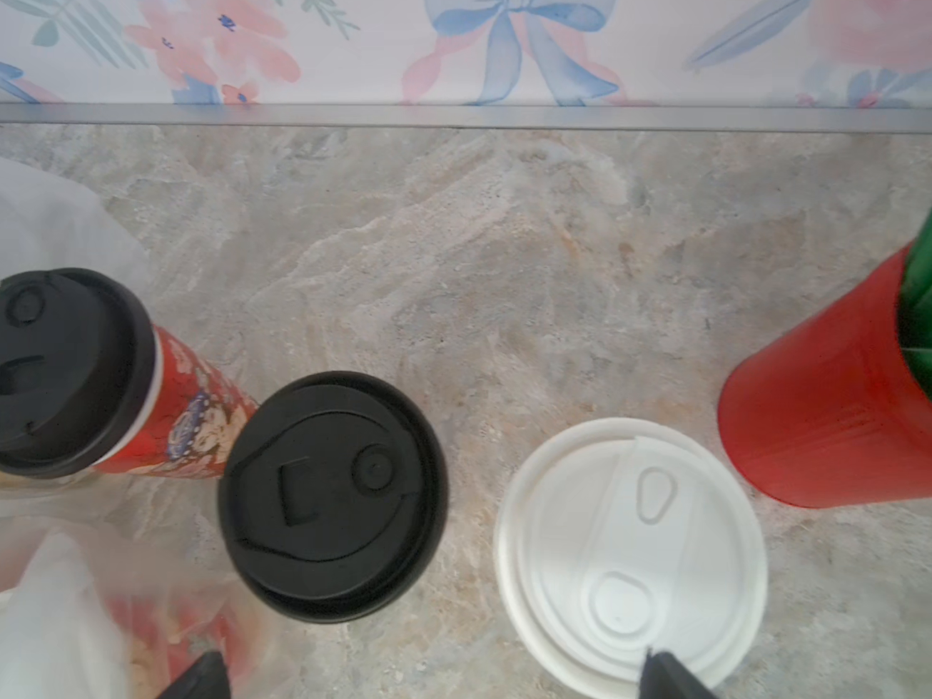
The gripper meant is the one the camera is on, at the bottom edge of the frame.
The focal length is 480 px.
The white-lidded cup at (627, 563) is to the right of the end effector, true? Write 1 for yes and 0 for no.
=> 1
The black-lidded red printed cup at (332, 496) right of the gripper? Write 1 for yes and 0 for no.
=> 0
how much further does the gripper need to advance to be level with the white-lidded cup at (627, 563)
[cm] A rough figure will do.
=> around 6 centimeters
